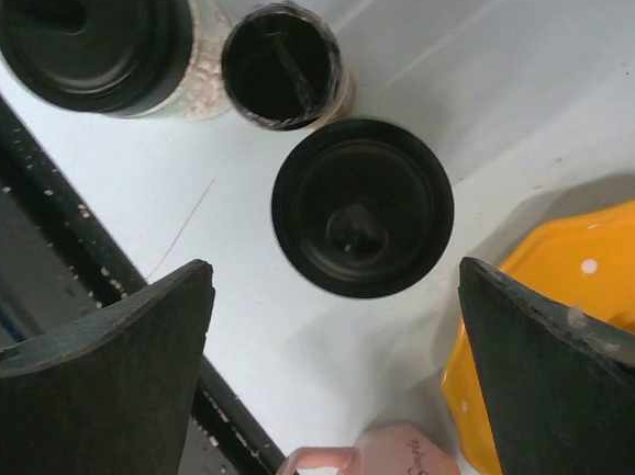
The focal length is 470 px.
depth reading for the black-lidded jar @ (x=111, y=33) = 15.0 cm
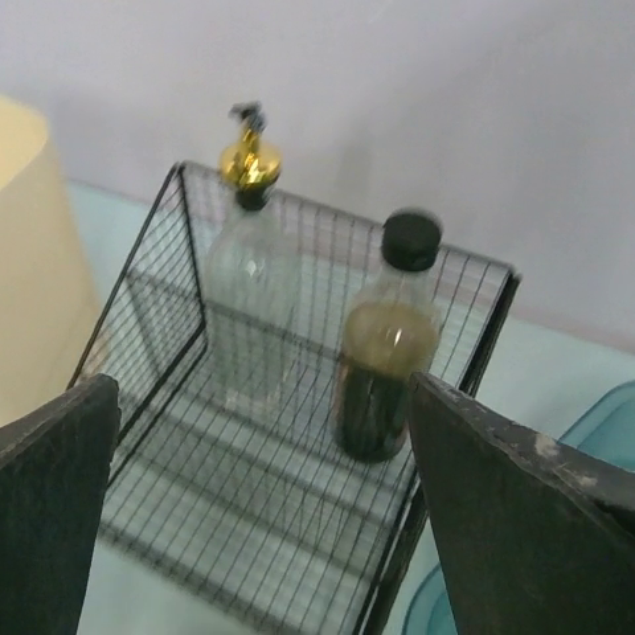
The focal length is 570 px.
depth reading for the black cap @ (x=413, y=232) = 30.1 cm
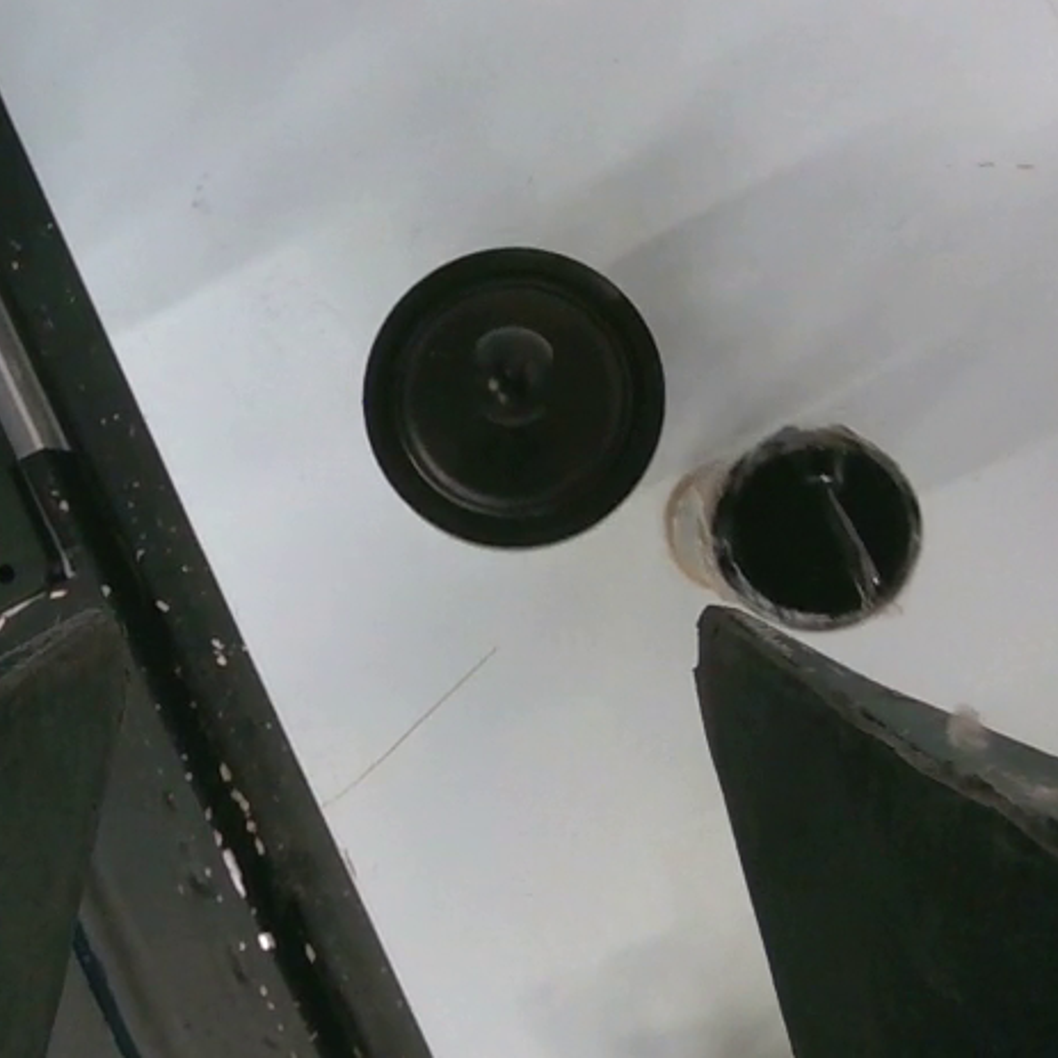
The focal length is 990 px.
depth reading for the round black cap = 19.6 cm
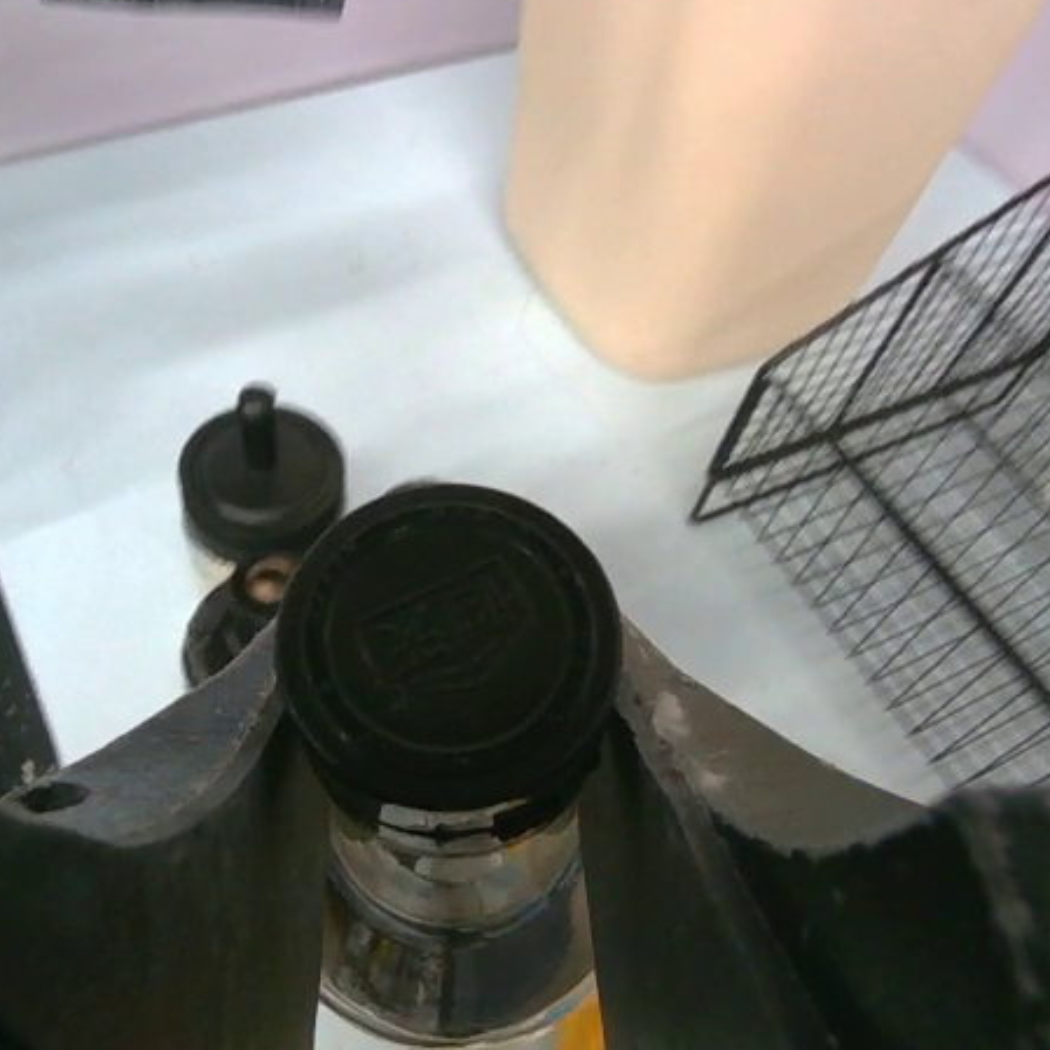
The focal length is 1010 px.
depth reading for the black cap @ (x=447, y=611) = 9.5 cm
